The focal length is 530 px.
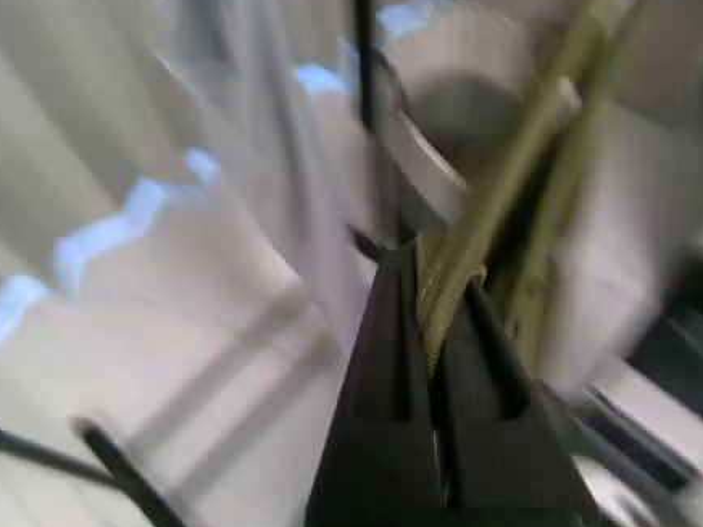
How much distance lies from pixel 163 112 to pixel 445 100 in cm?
66.6

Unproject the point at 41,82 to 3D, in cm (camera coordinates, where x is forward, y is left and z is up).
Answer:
(104.1, 60.3, 35.2)

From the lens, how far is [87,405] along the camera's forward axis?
114.3 centimetres

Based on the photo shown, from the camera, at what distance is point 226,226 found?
1.37 meters

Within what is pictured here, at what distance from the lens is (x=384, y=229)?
3.776ft

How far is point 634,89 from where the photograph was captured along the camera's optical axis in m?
1.50

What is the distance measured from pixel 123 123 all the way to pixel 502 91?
0.85 metres

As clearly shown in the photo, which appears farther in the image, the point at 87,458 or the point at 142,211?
the point at 142,211

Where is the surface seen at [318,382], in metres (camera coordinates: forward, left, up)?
(1.124, 0.069, -0.255)

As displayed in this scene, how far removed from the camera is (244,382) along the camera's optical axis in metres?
1.14

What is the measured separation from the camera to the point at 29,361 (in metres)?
1.21

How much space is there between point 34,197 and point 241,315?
51.8 cm

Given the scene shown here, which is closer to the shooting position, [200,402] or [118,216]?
[200,402]

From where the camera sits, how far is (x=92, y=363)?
1.19 meters

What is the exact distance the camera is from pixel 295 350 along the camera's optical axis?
1.17m

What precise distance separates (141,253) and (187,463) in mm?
549

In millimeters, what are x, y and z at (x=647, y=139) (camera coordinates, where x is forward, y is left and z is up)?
(1440, -833, 350)

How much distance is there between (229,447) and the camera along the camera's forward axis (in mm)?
1067

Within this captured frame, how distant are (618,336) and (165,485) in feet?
3.27

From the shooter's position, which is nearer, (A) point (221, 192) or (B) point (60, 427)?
(B) point (60, 427)

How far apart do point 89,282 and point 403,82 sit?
890 millimetres
